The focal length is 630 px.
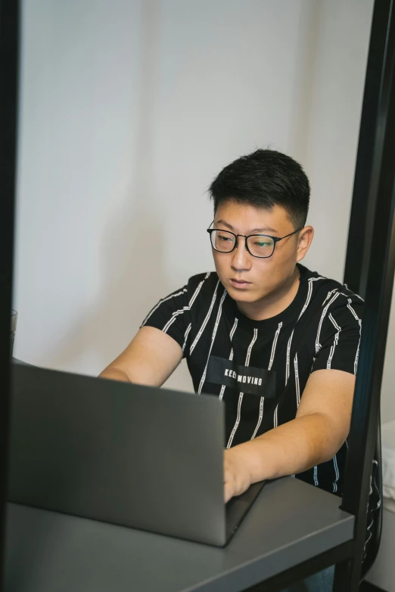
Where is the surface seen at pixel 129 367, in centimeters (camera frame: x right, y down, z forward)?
(-17, 17, 153)

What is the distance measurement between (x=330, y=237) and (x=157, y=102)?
921 millimetres

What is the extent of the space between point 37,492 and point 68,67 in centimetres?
131

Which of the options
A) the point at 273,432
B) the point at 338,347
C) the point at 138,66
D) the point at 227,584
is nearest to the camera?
the point at 227,584

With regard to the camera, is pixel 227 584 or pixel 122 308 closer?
pixel 227 584

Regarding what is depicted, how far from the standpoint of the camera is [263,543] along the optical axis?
2.68ft

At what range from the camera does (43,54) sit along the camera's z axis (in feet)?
5.74

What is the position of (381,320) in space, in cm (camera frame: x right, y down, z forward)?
(26, 4, 88)

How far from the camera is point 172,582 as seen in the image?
2.39 ft

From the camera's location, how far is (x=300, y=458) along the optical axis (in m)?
1.08

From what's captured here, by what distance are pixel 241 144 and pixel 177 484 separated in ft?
5.41

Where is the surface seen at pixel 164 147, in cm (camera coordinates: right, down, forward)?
(-11, -49, 204)

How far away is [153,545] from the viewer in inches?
31.6

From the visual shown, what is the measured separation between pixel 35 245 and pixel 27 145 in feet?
0.94

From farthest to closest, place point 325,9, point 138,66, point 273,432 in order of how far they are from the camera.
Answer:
point 325,9 > point 138,66 > point 273,432

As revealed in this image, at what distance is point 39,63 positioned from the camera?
1746 millimetres

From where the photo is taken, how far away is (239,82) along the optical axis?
2.18 meters

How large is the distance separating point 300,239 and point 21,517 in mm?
967

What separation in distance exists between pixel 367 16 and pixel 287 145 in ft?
1.93

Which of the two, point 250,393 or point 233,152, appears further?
point 233,152

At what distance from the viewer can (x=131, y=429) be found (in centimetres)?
76

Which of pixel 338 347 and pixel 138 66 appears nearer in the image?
pixel 338 347

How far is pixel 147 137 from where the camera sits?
1993mm
